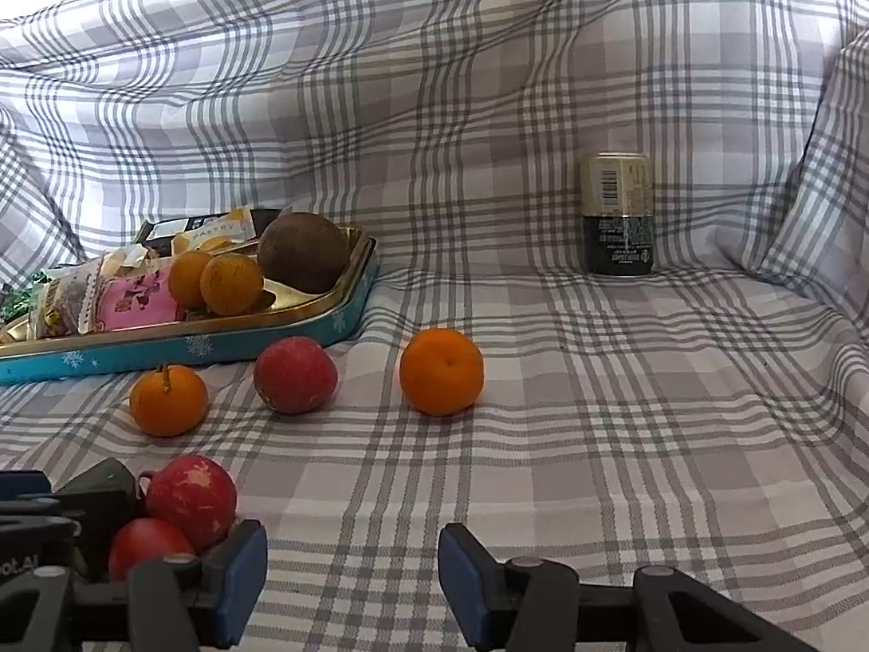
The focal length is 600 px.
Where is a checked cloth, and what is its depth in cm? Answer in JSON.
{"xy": [760, 417], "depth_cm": 24.0}
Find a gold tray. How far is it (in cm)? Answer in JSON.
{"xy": [281, 306], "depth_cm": 35.6}
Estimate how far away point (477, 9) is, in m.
0.391
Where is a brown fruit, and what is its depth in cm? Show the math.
Location: (303, 252)
Edge pixels: (262, 234), (345, 267)
Apparent size = √((345 - 262)² + (267 - 234)²) = 89 px
Actual size ≈ 6.1 cm
Depth = focal length · actual size / apparent size = 600 · 6.1 / 89 = 41.1 cm
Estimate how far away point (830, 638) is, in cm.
13.3
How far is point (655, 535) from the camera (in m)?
0.196
